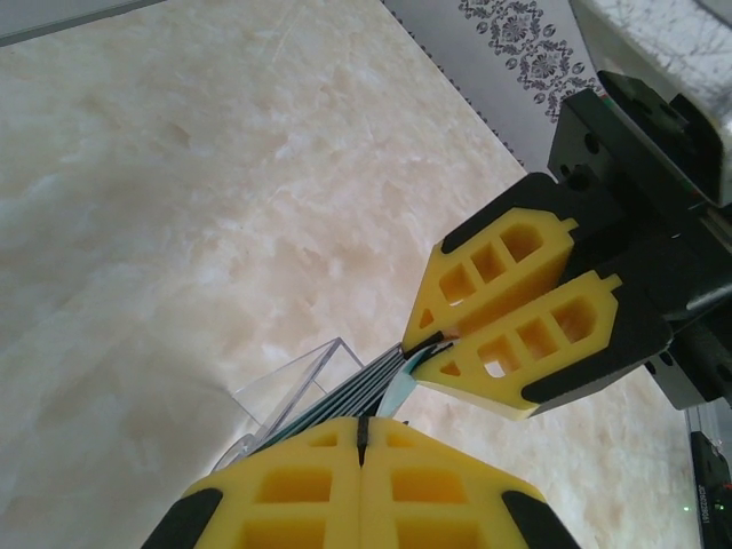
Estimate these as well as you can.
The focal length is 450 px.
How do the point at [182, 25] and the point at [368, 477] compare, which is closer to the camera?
The point at [368, 477]
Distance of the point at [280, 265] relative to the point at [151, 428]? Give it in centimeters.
~12.0 cm
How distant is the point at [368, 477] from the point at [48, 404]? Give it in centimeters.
~17.6 cm
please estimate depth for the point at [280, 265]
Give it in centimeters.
~28.4 cm
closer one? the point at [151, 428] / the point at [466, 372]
The point at [466, 372]
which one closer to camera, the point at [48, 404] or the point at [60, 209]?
The point at [48, 404]
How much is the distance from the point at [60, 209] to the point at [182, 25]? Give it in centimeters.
~17.7 cm
